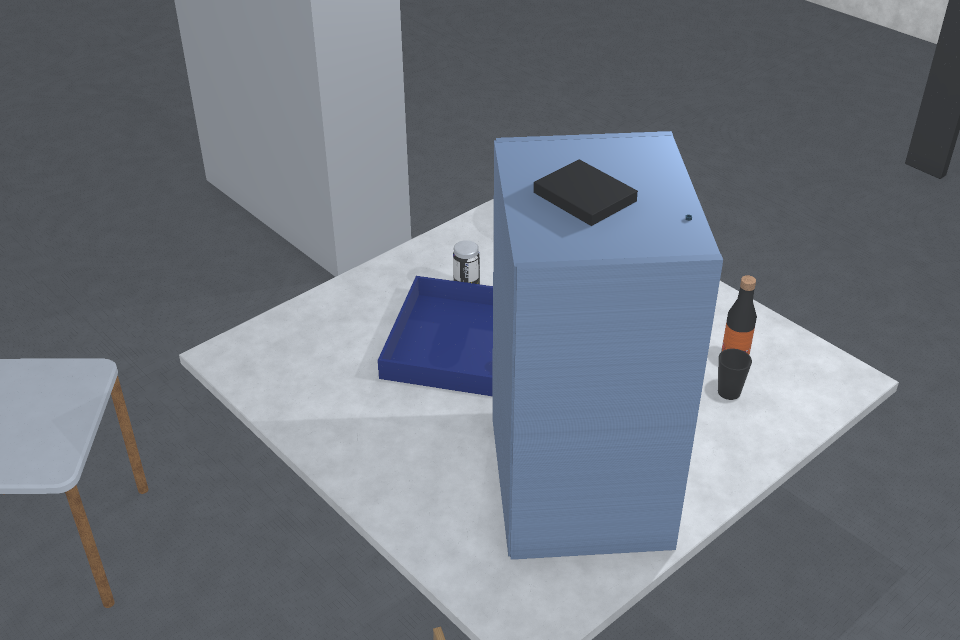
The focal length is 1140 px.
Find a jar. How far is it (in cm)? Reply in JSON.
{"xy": [466, 262], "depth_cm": 260.1}
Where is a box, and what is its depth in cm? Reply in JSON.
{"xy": [585, 192], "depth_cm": 177.8}
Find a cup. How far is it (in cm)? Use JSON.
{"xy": [732, 372], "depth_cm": 234.0}
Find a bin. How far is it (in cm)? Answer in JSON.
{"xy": [442, 337], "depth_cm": 255.5}
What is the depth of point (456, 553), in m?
2.083
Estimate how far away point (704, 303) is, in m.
1.725
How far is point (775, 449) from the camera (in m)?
2.286
